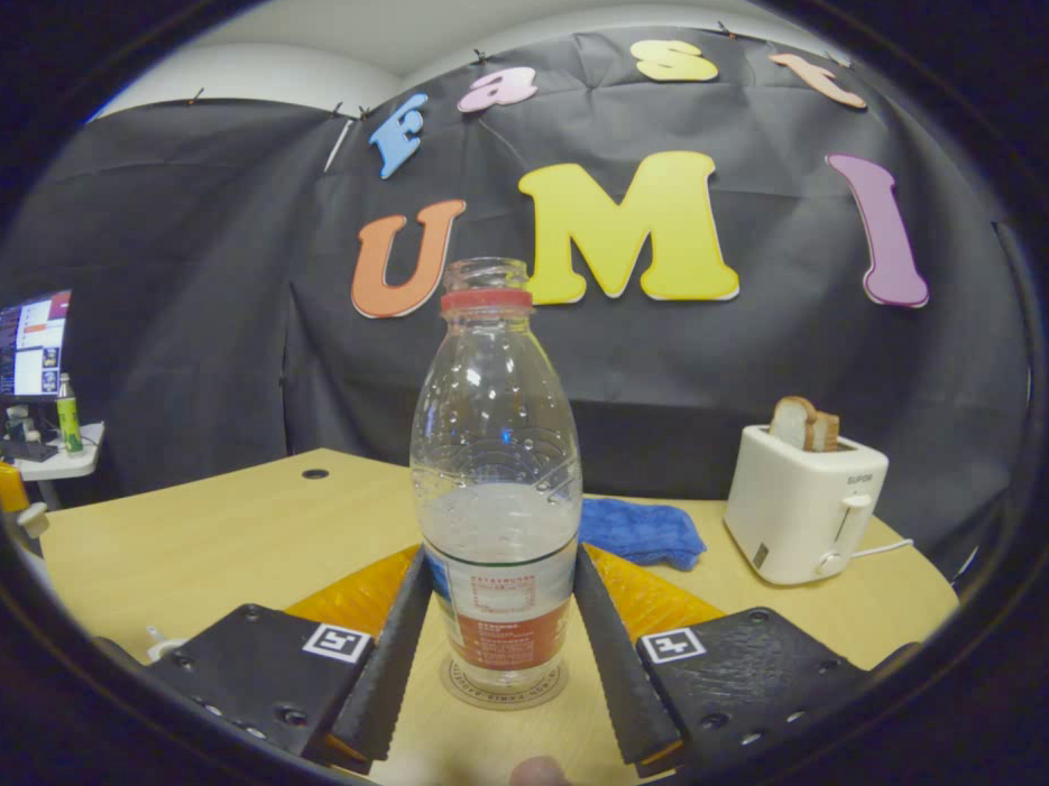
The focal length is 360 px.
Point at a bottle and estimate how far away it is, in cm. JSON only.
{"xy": [491, 434], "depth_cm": 9.7}
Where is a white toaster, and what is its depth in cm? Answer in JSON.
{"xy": [801, 492], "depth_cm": 22.9}
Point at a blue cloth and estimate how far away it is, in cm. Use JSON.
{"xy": [646, 535], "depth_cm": 37.1}
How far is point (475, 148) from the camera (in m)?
0.634
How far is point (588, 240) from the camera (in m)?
0.522
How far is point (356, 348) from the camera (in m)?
0.749
